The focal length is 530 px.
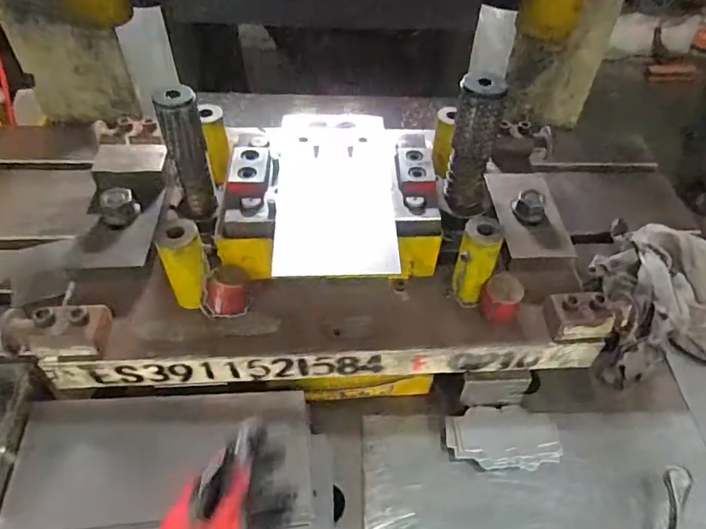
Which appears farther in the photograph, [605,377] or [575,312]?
[605,377]

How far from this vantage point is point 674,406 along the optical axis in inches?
24.98

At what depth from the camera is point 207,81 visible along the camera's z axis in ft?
6.731

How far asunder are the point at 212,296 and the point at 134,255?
0.448ft

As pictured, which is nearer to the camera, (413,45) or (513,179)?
(513,179)

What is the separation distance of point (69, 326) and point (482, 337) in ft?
1.360

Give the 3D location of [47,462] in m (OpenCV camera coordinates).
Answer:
(-0.271, 0.177, 0.492)

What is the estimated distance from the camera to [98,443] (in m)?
0.517

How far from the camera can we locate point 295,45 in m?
2.060

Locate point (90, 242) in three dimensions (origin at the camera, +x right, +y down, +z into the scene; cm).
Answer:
(-28.9, -2.5, 61.0)

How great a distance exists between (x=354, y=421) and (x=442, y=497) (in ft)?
0.423

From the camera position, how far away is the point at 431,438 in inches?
23.98

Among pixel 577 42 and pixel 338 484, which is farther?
pixel 577 42

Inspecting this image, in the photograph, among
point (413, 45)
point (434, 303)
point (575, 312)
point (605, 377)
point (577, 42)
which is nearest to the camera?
point (575, 312)

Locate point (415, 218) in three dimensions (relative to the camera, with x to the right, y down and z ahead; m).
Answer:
(0.066, -0.048, 0.550)

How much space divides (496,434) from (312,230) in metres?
0.312

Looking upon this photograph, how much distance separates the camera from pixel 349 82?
2.055m

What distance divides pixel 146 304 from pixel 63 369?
97 mm

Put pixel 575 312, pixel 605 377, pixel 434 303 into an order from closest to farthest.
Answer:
pixel 575 312 < pixel 434 303 < pixel 605 377

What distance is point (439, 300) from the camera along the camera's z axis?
0.597 m

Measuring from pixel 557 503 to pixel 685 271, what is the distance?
40.6 centimetres

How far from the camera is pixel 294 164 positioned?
1.975 feet

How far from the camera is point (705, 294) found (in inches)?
28.54
